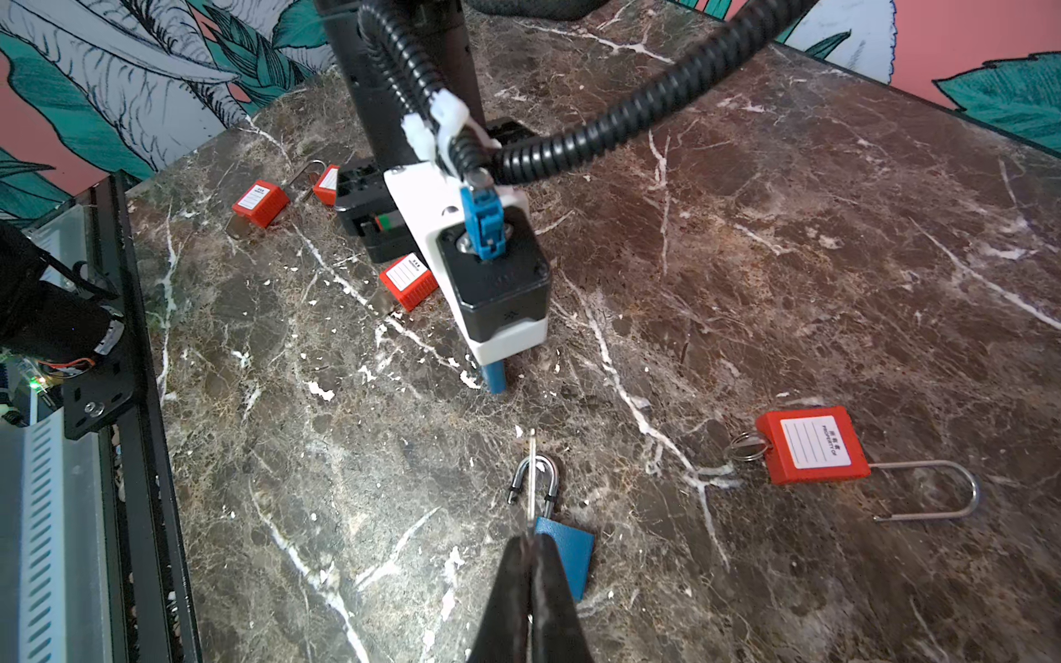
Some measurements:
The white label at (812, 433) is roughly 3.0cm across.
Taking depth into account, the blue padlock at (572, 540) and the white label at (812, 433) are 15.6cm apart.
